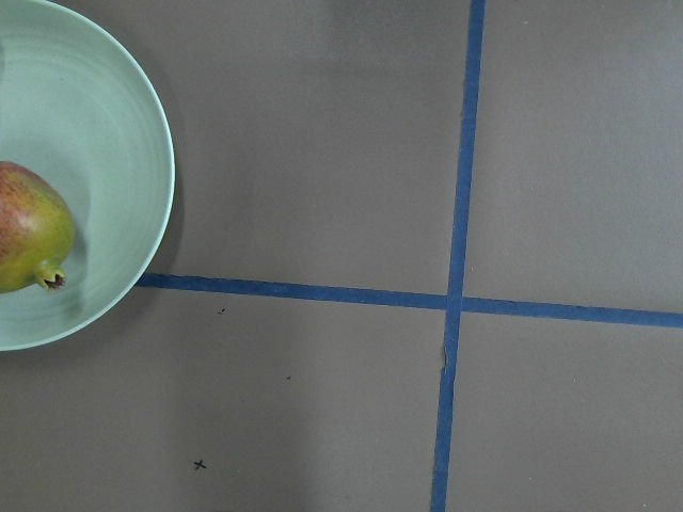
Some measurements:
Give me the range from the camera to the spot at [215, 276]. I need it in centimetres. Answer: ~34.2 cm
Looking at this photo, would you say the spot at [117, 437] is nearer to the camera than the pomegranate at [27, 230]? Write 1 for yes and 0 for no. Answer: 0
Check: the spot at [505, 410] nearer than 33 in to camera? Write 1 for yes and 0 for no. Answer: 1
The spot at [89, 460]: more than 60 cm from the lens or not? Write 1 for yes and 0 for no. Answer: 0
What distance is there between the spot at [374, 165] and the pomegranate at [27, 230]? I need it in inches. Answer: ~8.5 in
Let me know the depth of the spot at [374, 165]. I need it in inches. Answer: ~13.5 in
